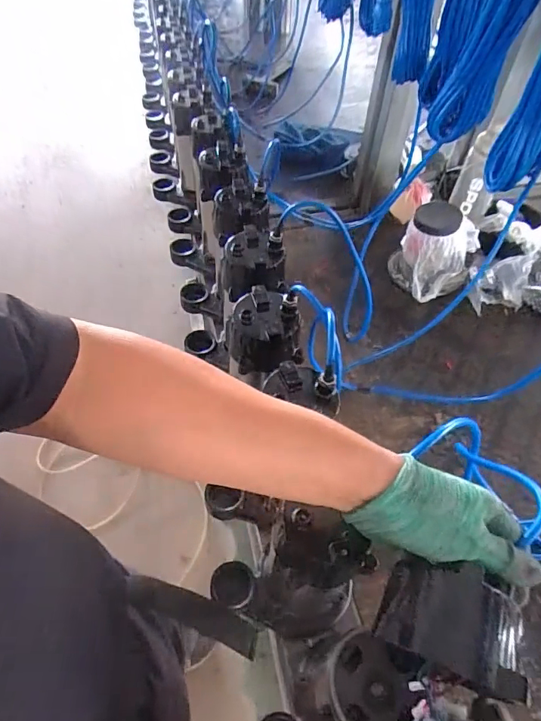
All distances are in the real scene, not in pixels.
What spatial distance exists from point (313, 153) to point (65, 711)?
1.32 metres

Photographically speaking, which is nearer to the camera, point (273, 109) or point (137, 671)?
point (137, 671)

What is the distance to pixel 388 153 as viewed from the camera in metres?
1.03

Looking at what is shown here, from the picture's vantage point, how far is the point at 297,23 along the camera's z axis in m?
1.62

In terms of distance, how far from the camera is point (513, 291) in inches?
37.36

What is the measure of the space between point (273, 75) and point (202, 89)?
94.4cm

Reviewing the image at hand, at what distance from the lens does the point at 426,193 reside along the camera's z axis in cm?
114.5

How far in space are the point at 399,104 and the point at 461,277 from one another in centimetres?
36.1

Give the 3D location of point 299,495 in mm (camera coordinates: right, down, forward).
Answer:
(21, 101, 352)

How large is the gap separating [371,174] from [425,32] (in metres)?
0.33

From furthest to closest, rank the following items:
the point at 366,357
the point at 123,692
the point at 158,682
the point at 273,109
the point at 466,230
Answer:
the point at 273,109
the point at 466,230
the point at 366,357
the point at 158,682
the point at 123,692

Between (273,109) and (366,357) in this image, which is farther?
(273,109)

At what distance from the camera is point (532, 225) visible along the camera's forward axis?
0.97m

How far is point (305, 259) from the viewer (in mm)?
1066

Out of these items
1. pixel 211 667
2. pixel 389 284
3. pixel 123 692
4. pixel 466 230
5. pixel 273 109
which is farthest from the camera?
pixel 273 109

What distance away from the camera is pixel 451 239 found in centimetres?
88.7

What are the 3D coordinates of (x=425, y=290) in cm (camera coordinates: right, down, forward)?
(30.2, -13.8, 92.5)

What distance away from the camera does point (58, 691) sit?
250mm

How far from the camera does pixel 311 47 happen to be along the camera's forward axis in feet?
5.60

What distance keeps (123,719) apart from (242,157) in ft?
2.58

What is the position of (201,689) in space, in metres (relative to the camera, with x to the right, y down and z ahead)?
(-0.175, 0.822, 1.160)

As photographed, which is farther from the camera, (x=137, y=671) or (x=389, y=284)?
(x=389, y=284)

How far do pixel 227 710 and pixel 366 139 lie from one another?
4.536ft
